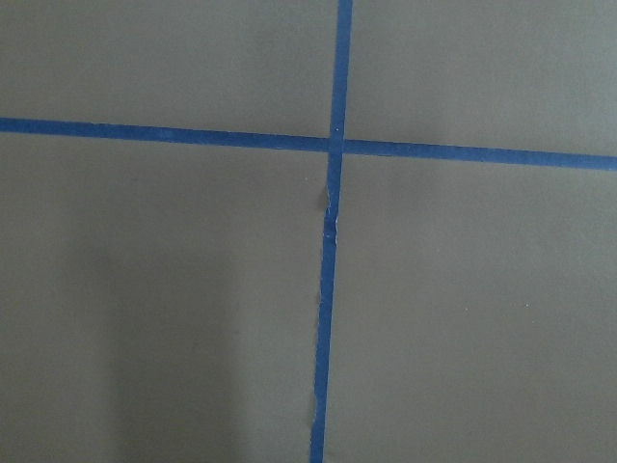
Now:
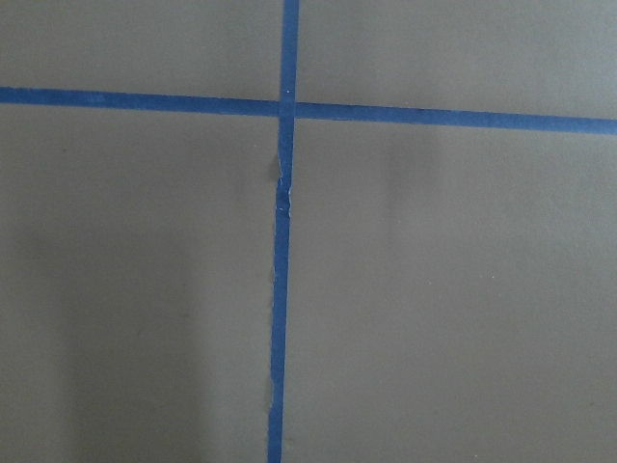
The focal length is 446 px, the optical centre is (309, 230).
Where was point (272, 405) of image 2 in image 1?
[314, 420]
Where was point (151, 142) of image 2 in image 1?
[213, 173]
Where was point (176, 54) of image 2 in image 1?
[238, 95]
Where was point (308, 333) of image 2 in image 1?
[351, 353]
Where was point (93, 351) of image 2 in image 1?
[153, 363]
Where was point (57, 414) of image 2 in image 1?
[117, 421]
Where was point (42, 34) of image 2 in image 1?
[121, 76]
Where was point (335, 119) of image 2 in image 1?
[379, 154]
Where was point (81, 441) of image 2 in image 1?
[137, 447]
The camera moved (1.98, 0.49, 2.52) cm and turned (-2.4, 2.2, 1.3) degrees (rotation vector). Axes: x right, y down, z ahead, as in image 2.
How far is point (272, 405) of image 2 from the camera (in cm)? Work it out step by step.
Match in image 1: (314, 420)
Lens distortion: small
Corrected for the turn = (314, 420) rotated by (2.4, -2.2, -1.3) degrees = (301, 398)
Parallax in x = 301 - 272 = 29 px
Pixels from centre = 301 - 309 = -8 px
Depth = (focal length · move right - pixels from centre · move ahead) / parallax = (446 · 1.98 - (-8) · 2.52) / 29 = (883.08 - (-20.16)) / 29 = 903.24 / 29 = 31.1 cm
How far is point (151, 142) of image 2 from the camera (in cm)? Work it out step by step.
Match in image 1: (213, 173)
Lens distortion: small
Corrected for the turn = (213, 173) rotated by (2.4, -2.2, -1.3) degrees = (193, 156)
Parallax in x = 193 - 151 = 42 px
Pixels from centre = 193 - 309 = -116 px
Depth = (focal length · move right - pixels from centre · move ahead) / parallax = (446 · 1.98 - (-116) · 2.52) / 42 = (883.08 - (-292.32)) / 42 = 1175.4 / 42 = 28.0 cm
